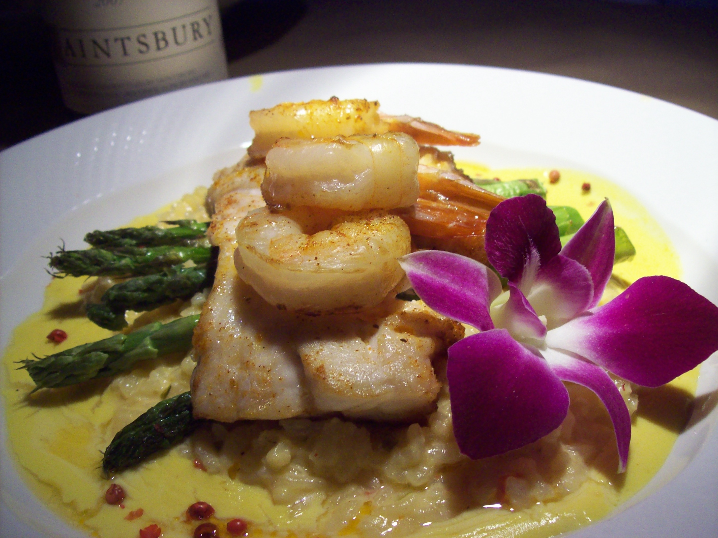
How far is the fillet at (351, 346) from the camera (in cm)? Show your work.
Edges: (194, 329), (464, 329)
Physical size ≈ 7.4 cm
Apparent size = 464 − 194 = 270 px
Focal length ≈ 750 px
Distance from the camera = focal length × physical size / apparent size = 750 × 7.4 / 270 = 20.6 cm
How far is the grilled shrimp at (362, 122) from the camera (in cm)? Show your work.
Edges: (250, 146), (478, 135)
Physical size ≈ 7.2 cm
Apparent size = √((478 − 250)² + (146 − 135)²) = 228 px
Distance from the camera = focal length × physical size / apparent size = 750 × 7.2 / 228 = 23.7 cm
